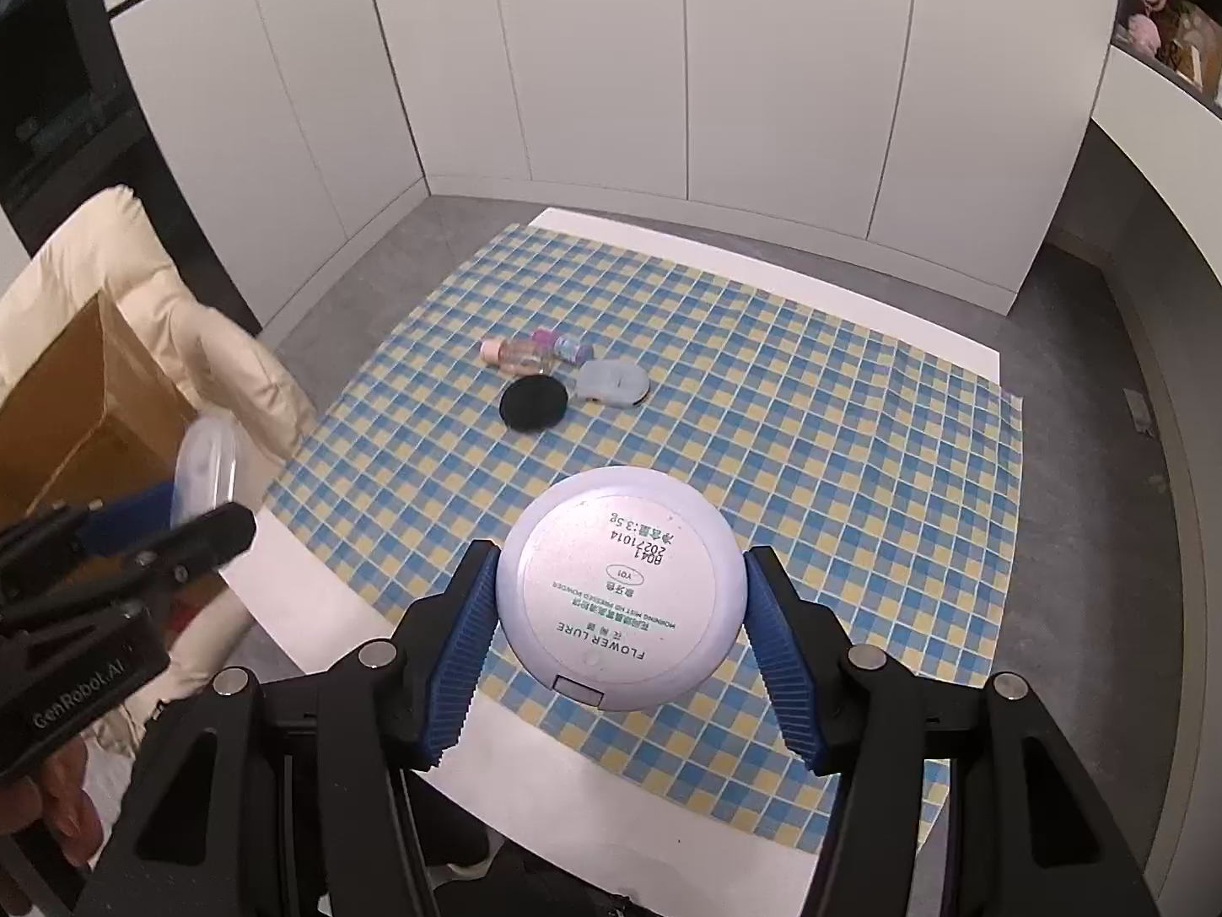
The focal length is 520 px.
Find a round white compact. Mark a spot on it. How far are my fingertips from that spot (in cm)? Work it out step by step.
Where the fingertips would meet: pixel (615, 580), depth ≈ 12.9 cm
Round white compact: pixel (619, 594), depth ≈ 10.7 cm
Ahead = object depth − fingertip depth = 10.7 − 12.9 = -2.2 cm
Right of the fingertips ≈ 0.1 cm
Down from the fingertips ≈ -0.3 cm
Total distance = √(ahead² + right² + down²) = √((-2.2)² + 0.1² + (-0.3)²) = 2.2 cm
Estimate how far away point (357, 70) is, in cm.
112.4
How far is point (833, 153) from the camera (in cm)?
101.4
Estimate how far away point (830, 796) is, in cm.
25.6
